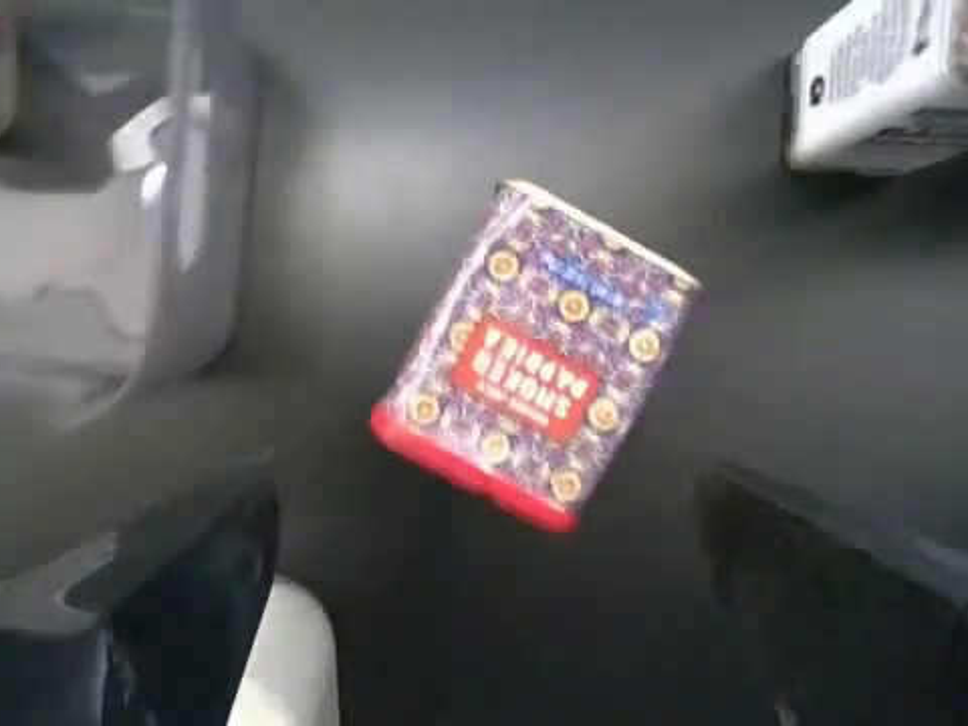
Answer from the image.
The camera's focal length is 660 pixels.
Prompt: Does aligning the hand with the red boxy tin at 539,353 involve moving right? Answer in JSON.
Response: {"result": true}

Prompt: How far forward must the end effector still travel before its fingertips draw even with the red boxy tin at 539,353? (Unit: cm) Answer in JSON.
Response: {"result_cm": 8}

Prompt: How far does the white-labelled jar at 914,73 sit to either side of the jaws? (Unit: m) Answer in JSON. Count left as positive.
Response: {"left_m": -0.11}

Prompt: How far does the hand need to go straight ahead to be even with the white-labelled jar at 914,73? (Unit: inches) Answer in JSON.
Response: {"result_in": 3}

